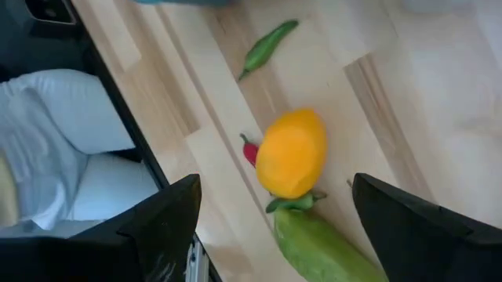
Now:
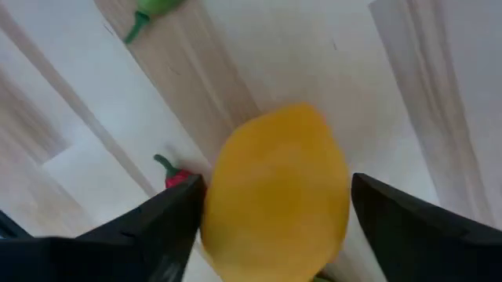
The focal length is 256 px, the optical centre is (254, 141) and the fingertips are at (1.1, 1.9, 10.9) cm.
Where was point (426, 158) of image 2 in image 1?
[379, 142]
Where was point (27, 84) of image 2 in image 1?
[191, 98]
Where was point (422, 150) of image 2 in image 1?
[376, 138]
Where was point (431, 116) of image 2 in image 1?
[379, 120]
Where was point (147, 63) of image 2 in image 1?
[244, 91]
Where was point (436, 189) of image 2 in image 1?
[390, 166]
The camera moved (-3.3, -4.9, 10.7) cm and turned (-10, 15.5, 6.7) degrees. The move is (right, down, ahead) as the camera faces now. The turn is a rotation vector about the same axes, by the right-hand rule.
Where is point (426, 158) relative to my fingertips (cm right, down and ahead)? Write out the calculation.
In image 1: (379, 142)
Lens distortion: small
Without the rotation = (379, 142) rotated by (10, -15.5, -6.7) degrees = (300, 89)
Parallax in x = 300 - 426 = -126 px
Pixels from centre = 300 - 254 = 46 px
Depth = (focal length × move right - pixels from centre × move ahead) / parallax = (256 × (-3.3) - 46 × 10.7) / (-126) = (-844.8 - 492.2) / (-126) = -1337 / (-126) = 10.6 cm
Right of the camera = (x - centre x) × depth / focal length = (426 - 254) × 10.6 / 256 = 7.1 cm
Down from the camera = (y - centre y) × depth / focal length = (158 - 141) × 10.6 / 256 = 0.7 cm
Offset = (right, down, depth) - fingertips = (7.1, 0.7, 10.6) - (1.1, 1.9, 10.9) = (6.0, -1.2, -0.3) cm
Is that point where the fingertips would close? no
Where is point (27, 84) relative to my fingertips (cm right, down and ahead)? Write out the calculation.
In image 1: (191, 98)
Lens distortion: small
Without the rotation = (191, 98) rotated by (10, -15.5, -6.7) degrees = (96, 55)
Parallax in x = 96 - 27 = 69 px
Pixels from centre = 96 - 254 = -158 px
Depth = (focal length × move right - pixels from centre × move ahead) / parallax = (256 × (-3.3) - (-158) × 10.7) / 69 = (-844.8 - (-1690.6)) / 69 = 845.8 / 69 = 12.3 cm
Right of the camera = (x - centre x) × depth / focal length = (27 - 254) × 12.3 / 256 = -10.9 cm
Down from the camera = (y - centre y) × depth / focal length = (84 - 141) × 12.3 / 256 = -2.7 cm
Offset = (right, down, depth) - fingertips = (-10.9, -2.7, 12.3) - (1.1, 1.9, 10.9) = (-12.0, -4.6, 1.4) cm
Is that point where the fingertips would close? no
